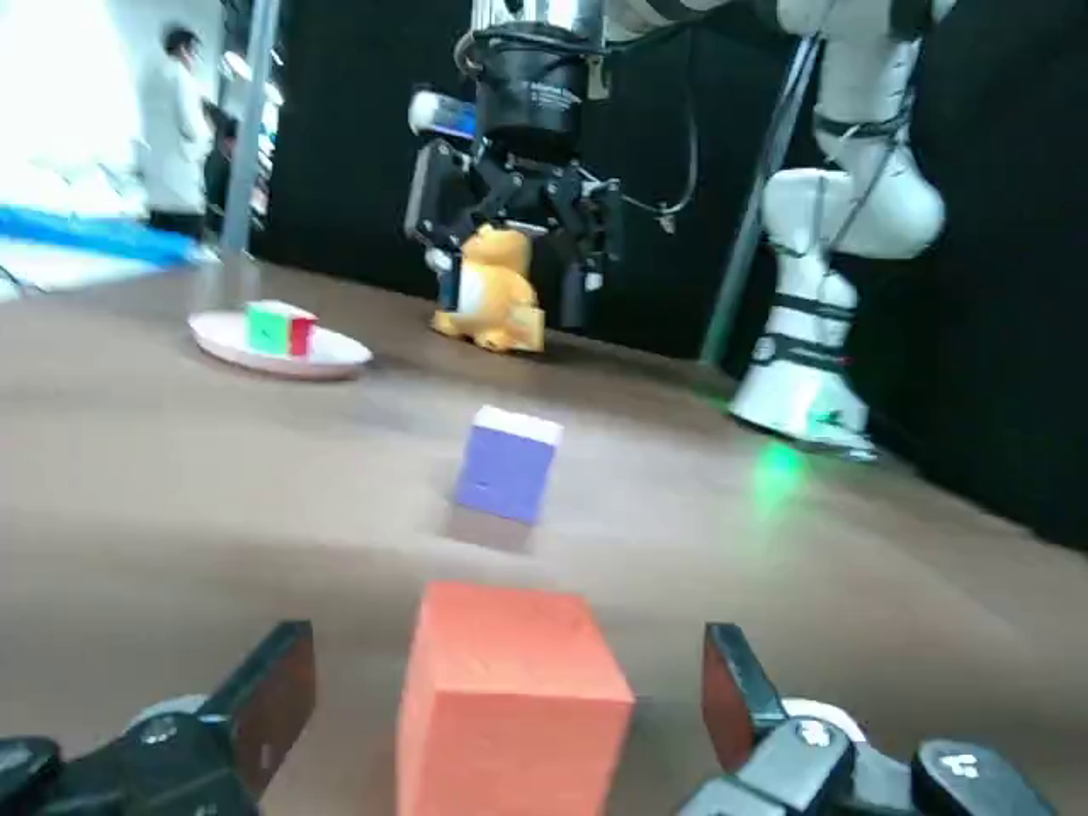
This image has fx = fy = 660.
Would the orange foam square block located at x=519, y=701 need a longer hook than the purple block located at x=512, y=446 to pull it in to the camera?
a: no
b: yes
a

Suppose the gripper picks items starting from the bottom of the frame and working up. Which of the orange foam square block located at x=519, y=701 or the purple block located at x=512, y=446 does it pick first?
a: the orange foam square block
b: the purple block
a

